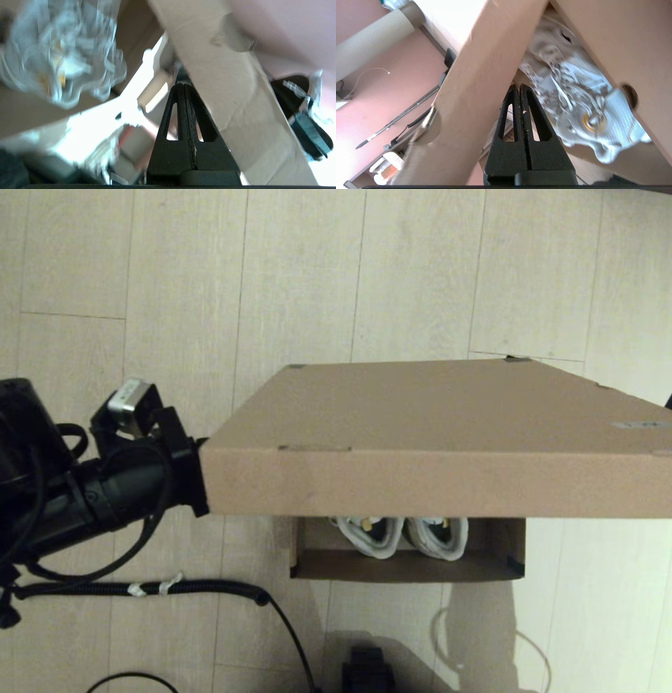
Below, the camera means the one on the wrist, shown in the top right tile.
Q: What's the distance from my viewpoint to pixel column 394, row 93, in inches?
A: 53.9 in
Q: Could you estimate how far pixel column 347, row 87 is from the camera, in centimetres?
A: 127.7 cm
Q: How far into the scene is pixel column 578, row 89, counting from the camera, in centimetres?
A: 27.8 cm
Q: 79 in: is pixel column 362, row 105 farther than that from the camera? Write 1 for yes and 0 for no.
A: 0
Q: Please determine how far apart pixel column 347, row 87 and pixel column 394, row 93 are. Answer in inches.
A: 12.2 in
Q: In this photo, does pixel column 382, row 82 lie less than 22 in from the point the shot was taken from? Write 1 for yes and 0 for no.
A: 0
